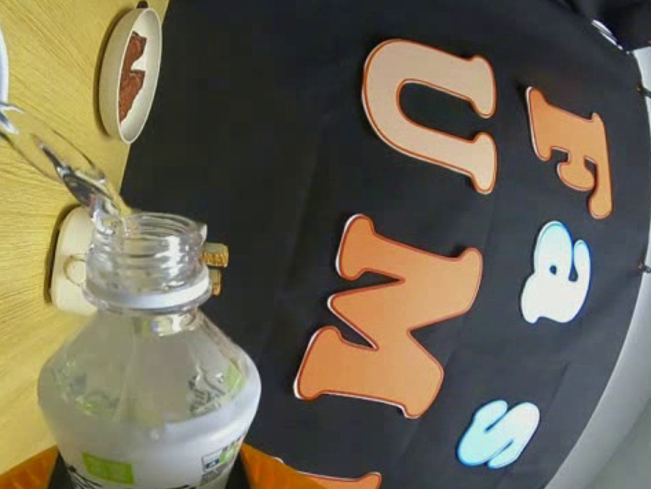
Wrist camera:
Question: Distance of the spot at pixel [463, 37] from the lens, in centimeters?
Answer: About 93.2 centimeters.

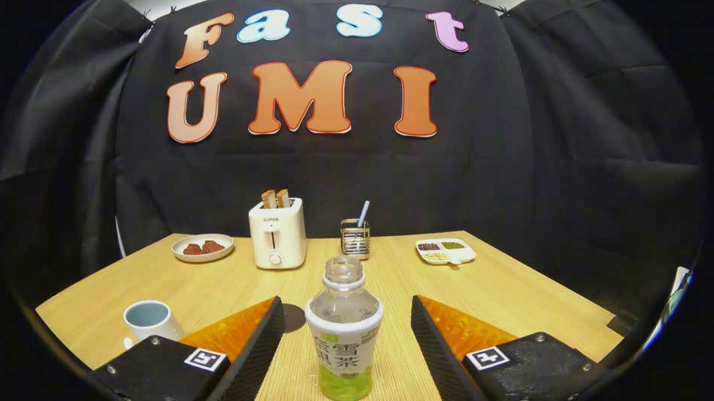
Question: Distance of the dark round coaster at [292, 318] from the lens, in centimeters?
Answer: About 38.5 centimeters.

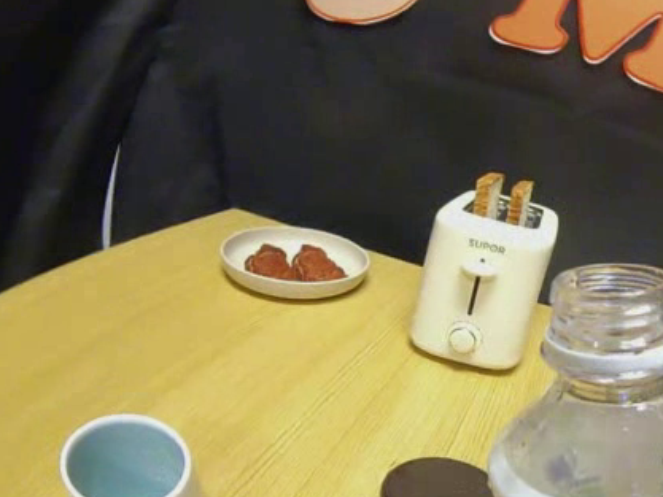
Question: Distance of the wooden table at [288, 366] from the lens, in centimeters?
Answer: About 50.6 centimeters.

